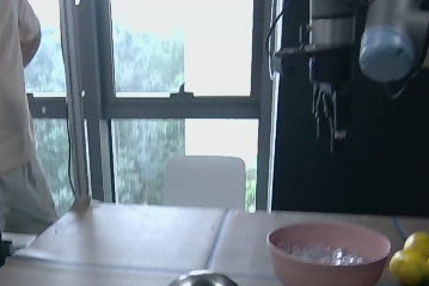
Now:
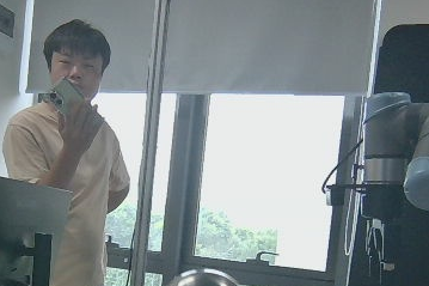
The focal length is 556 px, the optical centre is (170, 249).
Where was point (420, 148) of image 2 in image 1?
[373, 14]
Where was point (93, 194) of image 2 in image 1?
[6, 55]
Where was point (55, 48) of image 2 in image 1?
out of view
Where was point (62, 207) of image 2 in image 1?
out of view
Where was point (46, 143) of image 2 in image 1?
out of view
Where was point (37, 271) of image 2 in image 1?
out of view
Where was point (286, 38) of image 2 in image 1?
out of view
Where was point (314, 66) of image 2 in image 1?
out of view
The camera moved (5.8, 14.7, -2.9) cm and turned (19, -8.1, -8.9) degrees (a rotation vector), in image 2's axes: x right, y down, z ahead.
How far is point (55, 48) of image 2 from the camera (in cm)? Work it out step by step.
Same point in image 1: out of view, so can't triangulate
Depth by eye: about 178.9 cm
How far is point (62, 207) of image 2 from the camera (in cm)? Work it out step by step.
Same point in image 1: out of view, so can't triangulate
Depth by eye: about 147.8 cm
